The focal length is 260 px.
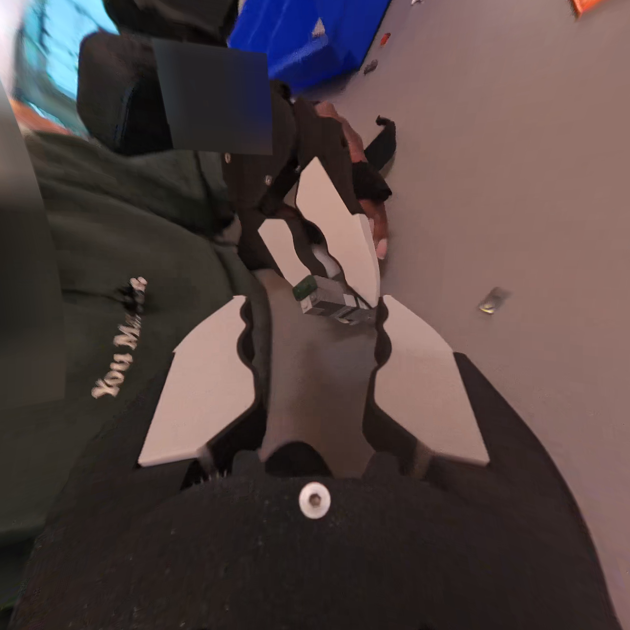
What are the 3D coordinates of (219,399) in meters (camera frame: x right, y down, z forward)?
(-0.027, 0.023, 0.074)

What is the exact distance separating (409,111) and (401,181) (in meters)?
0.073

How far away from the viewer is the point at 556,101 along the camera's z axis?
0.166 m

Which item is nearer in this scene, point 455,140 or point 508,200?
point 508,200

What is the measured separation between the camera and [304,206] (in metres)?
0.162

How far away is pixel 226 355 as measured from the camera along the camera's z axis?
8.9 centimetres

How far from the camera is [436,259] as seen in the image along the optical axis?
0.639 ft

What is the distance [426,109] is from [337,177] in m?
0.163

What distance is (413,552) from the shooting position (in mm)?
43

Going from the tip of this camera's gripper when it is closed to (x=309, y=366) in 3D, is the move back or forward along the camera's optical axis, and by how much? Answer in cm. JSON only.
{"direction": "forward", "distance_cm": 11.5}

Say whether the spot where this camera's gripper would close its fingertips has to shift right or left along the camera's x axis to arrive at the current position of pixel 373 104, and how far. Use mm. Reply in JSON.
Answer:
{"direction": "right", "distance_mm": 64}

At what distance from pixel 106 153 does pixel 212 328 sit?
334 millimetres

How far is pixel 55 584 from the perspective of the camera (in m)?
0.043

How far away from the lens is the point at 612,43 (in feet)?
0.501

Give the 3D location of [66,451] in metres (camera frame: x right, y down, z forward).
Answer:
(-0.188, 0.103, 0.200)

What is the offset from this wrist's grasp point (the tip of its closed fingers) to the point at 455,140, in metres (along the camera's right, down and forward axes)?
(0.110, -0.128, 0.063)

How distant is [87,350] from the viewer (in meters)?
0.222

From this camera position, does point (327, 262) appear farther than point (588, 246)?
Yes

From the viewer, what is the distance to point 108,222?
28.3cm

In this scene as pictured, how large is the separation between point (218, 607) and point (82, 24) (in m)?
7.441

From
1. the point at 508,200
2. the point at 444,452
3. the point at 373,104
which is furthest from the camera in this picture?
the point at 373,104

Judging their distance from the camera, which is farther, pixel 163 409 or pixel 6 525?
pixel 6 525

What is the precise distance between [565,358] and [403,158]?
0.200 meters

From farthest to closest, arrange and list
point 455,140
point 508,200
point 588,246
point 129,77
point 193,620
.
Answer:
point 455,140 → point 508,200 → point 588,246 → point 129,77 → point 193,620

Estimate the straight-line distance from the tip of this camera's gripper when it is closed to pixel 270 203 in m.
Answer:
0.083

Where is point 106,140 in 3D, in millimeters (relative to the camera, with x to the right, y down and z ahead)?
(-95, -80, 120)

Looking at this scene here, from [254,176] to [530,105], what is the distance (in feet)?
0.621
